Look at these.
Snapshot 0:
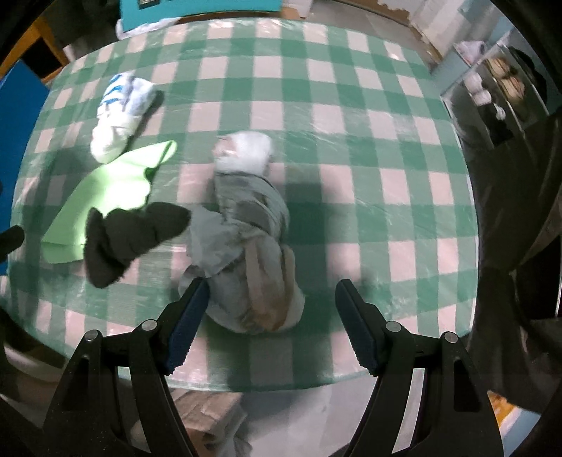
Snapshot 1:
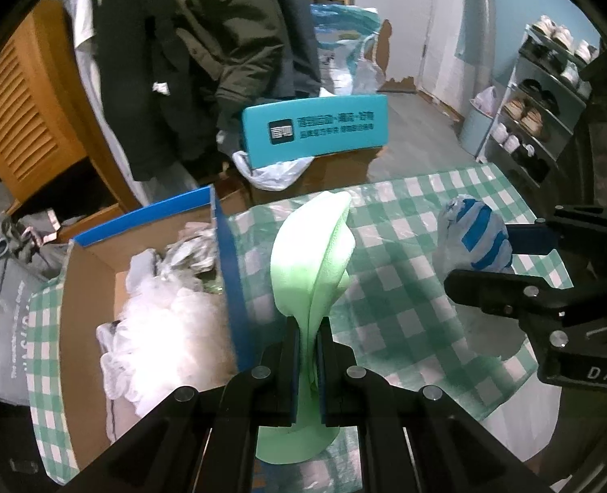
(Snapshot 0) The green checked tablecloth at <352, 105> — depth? about 0.195 m
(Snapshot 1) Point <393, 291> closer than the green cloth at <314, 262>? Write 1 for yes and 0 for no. 0
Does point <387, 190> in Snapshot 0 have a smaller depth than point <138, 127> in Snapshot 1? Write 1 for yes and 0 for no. 1
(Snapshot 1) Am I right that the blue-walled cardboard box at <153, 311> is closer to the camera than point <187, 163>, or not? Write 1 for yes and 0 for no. 1
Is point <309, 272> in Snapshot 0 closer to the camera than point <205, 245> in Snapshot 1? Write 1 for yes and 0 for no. 1
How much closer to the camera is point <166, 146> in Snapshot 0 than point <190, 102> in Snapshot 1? 0.261 m
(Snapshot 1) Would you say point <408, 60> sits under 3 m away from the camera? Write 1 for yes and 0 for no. 1
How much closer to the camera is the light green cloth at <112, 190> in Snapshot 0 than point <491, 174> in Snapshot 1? 0.284 m
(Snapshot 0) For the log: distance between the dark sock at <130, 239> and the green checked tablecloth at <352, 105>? about 0.237 m
